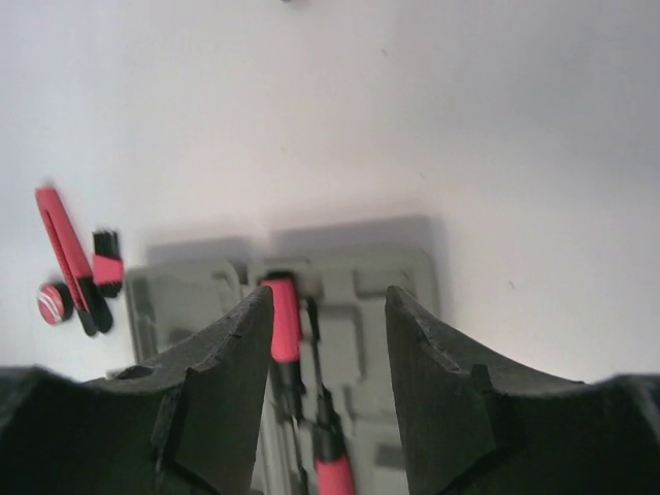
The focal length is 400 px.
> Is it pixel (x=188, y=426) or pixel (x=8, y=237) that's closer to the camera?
Pixel (x=188, y=426).
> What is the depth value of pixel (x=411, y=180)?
239 mm.
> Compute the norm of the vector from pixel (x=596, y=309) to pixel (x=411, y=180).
119 mm.
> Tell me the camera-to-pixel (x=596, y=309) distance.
204 mm.
